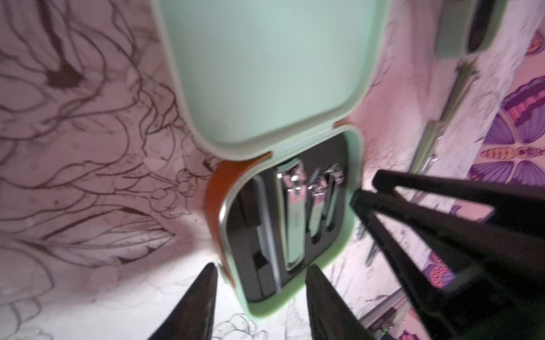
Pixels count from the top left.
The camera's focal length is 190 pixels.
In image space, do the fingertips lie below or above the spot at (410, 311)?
above

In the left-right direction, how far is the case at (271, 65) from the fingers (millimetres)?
right by 3 mm

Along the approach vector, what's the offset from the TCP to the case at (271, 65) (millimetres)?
about 19 mm

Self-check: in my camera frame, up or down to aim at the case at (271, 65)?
up

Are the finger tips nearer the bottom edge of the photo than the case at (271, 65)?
yes

